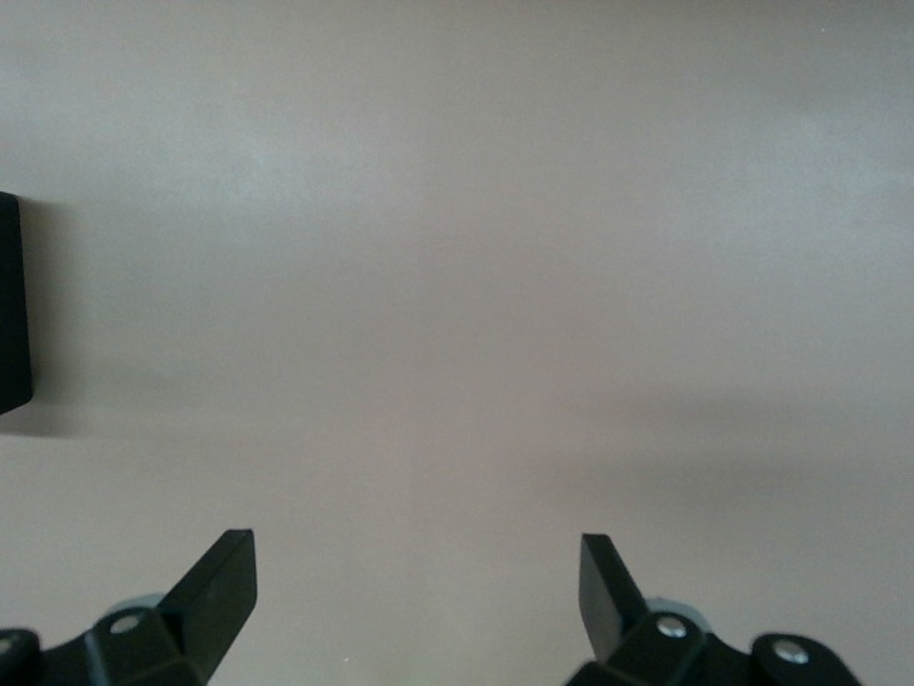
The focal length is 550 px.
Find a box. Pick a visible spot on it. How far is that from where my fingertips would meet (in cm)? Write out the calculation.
Where the fingertips would meet: pixel (424, 546), depth ≈ 16.4 cm
Box: pixel (12, 307), depth ≈ 55.8 cm
Ahead = object depth − fingertip depth = 55.8 − 16.4 = 39.4 cm
Right of the fingertips ≈ -44.6 cm
Down from the fingertips ≈ -9.8 cm
Distance = √(ahead² + right² + down²) = √(39.4² + (-44.6)² + (-9.8)²) = 60.3 cm
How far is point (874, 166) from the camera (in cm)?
52.5
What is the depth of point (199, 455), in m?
0.603
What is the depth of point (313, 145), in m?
0.542
